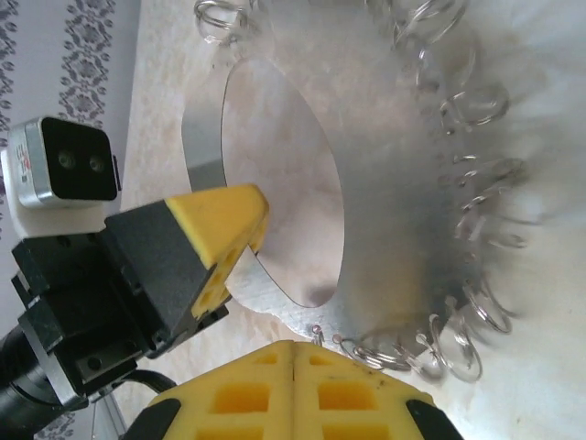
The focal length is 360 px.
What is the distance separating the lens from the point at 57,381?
138 mm

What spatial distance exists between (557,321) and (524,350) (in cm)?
1.7

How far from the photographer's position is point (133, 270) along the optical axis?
156 mm

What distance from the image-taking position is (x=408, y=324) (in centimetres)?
17.3

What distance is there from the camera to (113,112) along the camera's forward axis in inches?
26.04

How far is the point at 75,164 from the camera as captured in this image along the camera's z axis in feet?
0.597

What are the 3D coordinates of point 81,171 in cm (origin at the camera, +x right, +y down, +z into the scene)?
(-10.9, -2.7, 18.5)

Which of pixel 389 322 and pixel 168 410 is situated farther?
pixel 389 322

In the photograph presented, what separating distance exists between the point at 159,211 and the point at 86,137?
8.2cm

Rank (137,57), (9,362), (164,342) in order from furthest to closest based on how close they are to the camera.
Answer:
1. (137,57)
2. (9,362)
3. (164,342)

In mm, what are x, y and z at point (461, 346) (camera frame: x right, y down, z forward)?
(72, 53, 154)

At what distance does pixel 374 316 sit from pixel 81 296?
13.7 centimetres

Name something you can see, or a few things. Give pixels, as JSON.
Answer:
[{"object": "keyring", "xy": [394, 203]}]

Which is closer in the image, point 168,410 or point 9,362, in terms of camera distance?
point 168,410

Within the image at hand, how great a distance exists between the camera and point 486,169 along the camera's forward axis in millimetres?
150

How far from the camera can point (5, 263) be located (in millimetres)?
595

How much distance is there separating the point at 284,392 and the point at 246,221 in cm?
9.6

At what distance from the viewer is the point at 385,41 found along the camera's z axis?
197 millimetres
